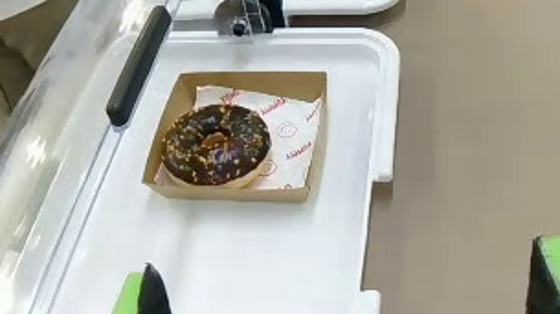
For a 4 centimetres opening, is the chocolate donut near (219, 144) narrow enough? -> no
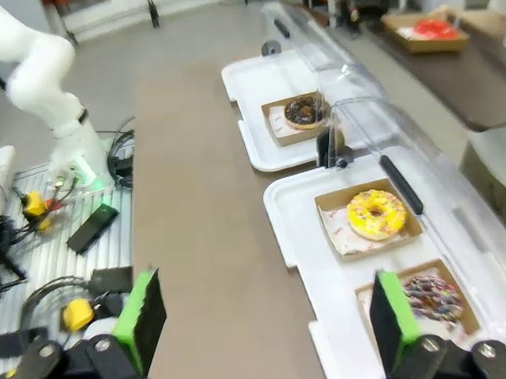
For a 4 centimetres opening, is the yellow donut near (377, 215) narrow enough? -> no
